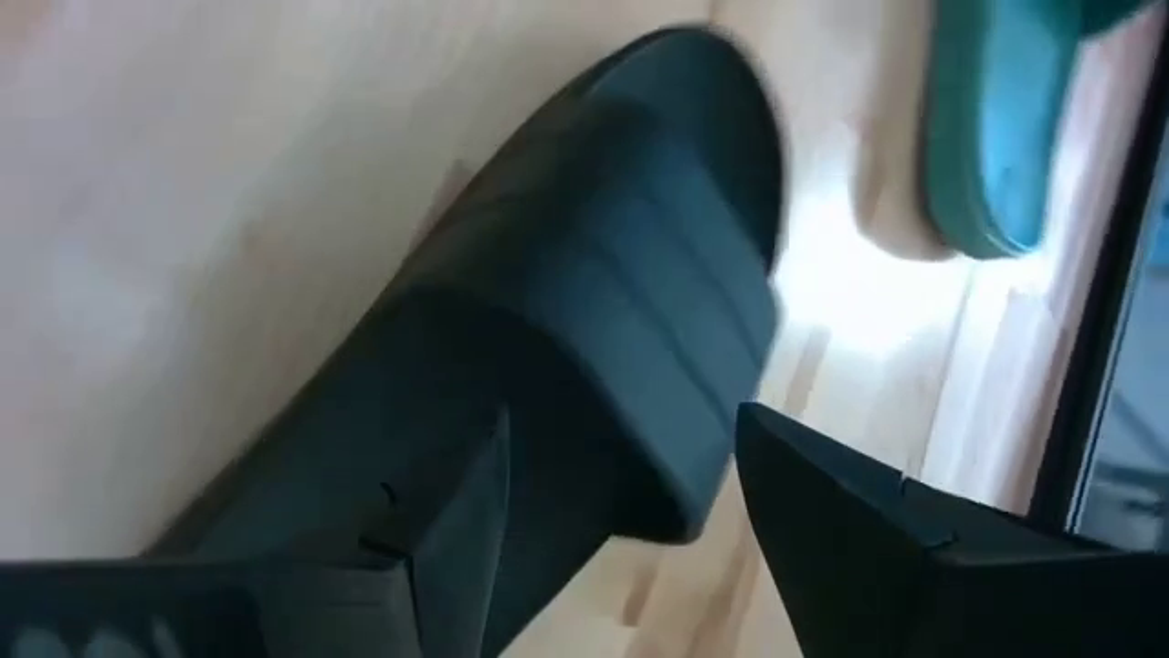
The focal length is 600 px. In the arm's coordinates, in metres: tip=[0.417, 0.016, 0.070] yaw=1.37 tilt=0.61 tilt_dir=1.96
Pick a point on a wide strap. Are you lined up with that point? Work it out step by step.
Wide strap: pixel (603, 311)
Where the gripper would land if lowered vertically: (555, 403)
Gap right in the picture ~ 0.007 m
Gap up in the picture ~ 0.022 m
Picture right, in the arm's axes = (cos(yaw), sin(yaw)) = (cos(1.37), sin(1.37)) = (0.199, 0.980)
Picture up, in the arm's axes = (-sin(yaw), cos(yaw)) = (-0.980, 0.199)
Move = gap right * picture right + gap up * picture up = 0.007 * (0.199, 0.980) + 0.022 * (-0.980, 0.199) = (-0.020, 0.011) m
Target = tip + move = (0.417, 0.016) + (-0.020, 0.011) = (0.397, 0.027) m
Length of the move = sqrt((-0.020)**2 + 0.011**2) = 0.023 m
Lined up (within 0.02 m)? 0.023 >= 0.02, so no
